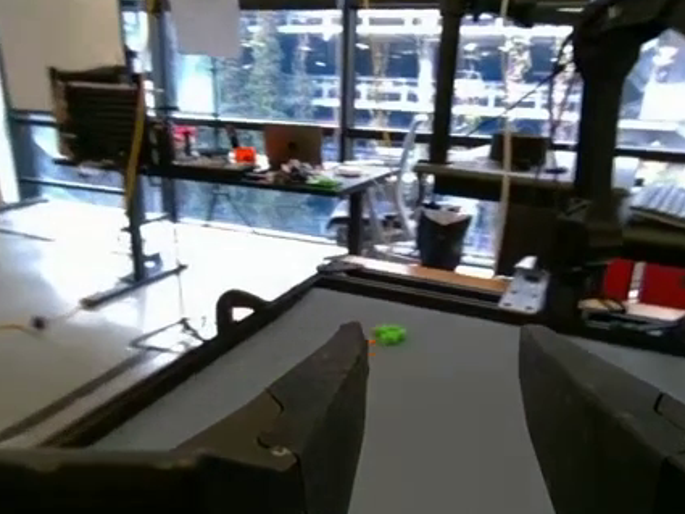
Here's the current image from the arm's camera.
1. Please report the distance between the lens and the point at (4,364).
2.16 metres
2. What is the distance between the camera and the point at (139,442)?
0.46 metres
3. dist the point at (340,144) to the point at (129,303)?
1.69 metres
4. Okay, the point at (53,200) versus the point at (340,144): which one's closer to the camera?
the point at (340,144)
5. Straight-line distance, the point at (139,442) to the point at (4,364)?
2.07 metres
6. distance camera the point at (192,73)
3.61 metres
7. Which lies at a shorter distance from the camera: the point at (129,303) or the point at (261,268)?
the point at (129,303)
